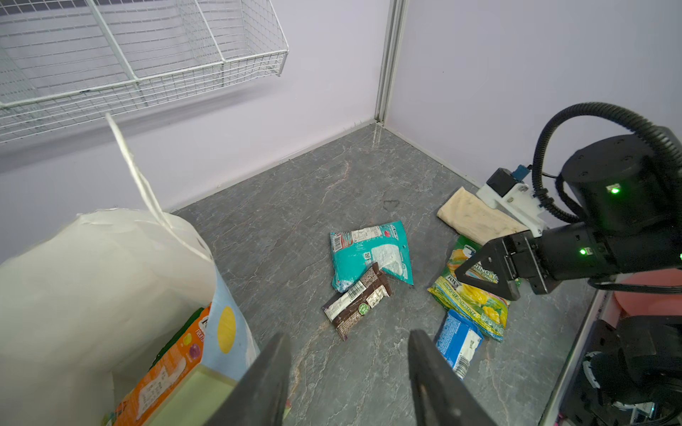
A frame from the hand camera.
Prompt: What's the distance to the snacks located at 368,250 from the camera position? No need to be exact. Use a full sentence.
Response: The depth at the snacks located at 368,250 is 18 inches.

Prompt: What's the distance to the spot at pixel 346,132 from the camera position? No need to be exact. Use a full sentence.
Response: The depth at the spot at pixel 346,132 is 32 inches.

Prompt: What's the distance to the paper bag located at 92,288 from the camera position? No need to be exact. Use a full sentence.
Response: The depth at the paper bag located at 92,288 is 10 inches.

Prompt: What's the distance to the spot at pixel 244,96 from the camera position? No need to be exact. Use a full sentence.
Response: The depth at the spot at pixel 244,96 is 22 inches.

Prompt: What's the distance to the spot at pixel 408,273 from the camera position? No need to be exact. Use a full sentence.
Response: The depth at the spot at pixel 408,273 is 17 inches.

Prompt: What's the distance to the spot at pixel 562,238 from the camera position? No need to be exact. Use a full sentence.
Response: The depth at the spot at pixel 562,238 is 10 inches.

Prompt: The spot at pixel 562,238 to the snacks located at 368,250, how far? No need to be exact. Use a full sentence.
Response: A straight line from the spot at pixel 562,238 to the snacks located at 368,250 would be 11 inches long.

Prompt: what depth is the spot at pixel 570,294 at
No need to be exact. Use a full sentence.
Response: Relative to the camera, the spot at pixel 570,294 sits at a depth of 19 inches.

